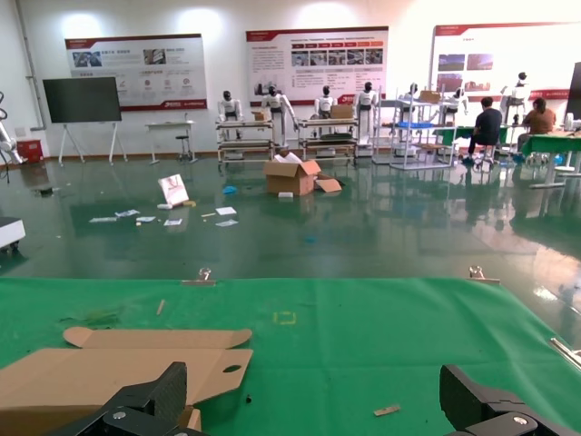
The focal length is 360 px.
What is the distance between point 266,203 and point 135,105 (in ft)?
13.502

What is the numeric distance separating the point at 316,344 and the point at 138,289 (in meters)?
0.410

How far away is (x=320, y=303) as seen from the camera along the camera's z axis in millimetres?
673

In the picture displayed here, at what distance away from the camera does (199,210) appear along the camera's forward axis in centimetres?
427.5

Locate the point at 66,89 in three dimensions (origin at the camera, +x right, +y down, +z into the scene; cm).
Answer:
(-425.1, -246.1, 662.5)

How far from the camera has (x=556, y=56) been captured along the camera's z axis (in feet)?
20.320

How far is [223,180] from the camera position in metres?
5.660

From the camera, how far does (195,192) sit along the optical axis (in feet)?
16.484

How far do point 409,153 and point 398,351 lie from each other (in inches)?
271.76

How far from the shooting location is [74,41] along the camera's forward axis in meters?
6.469

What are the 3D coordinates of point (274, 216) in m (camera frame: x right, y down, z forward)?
(-0.204, -0.040, 4.073)

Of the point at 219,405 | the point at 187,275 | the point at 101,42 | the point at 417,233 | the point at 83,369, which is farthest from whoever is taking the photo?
the point at 101,42

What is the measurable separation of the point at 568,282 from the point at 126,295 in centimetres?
305.5

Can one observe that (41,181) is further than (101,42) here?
No

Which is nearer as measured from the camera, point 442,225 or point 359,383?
point 359,383

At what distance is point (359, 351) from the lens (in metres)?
0.537

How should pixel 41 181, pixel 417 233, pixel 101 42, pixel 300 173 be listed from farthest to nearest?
pixel 101 42, pixel 41 181, pixel 300 173, pixel 417 233

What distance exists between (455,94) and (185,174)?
16.756 ft

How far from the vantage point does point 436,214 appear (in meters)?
4.134

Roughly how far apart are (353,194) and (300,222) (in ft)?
4.366

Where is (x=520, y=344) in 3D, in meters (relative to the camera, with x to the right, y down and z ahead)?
(0.350, 0.191, 0.539)

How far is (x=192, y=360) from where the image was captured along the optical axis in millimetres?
513

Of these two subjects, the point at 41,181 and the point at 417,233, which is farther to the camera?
the point at 41,181
